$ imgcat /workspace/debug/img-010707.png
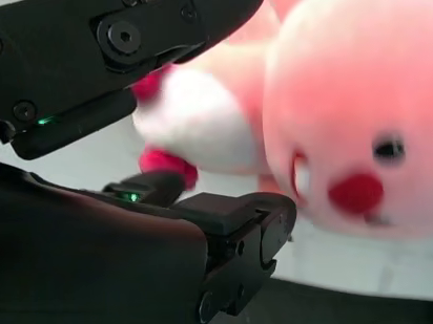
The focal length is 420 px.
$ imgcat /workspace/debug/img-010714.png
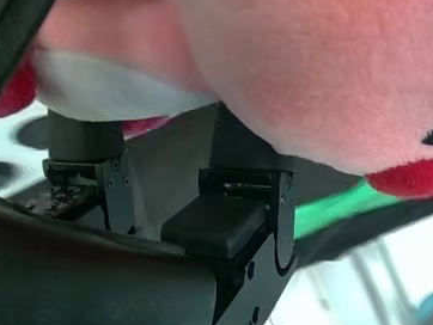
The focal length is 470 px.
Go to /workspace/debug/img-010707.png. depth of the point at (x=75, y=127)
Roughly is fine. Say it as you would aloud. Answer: eighty-four millimetres
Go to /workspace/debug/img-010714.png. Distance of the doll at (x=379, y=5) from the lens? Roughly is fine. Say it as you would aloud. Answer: sixty-two millimetres
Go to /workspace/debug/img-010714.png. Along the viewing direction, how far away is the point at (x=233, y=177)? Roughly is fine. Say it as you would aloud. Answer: one hundred thirty-three millimetres
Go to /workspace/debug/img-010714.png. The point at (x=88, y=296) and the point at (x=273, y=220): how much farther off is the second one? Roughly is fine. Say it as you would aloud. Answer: sixty-six millimetres
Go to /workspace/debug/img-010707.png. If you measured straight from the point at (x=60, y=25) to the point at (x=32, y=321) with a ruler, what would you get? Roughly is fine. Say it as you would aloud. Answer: fifty millimetres
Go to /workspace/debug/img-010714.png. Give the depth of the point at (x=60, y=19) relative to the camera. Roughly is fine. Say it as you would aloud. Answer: ninety-one millimetres
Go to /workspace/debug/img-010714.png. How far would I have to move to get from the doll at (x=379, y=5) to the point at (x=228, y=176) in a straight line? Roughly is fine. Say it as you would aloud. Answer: seventy-eight millimetres
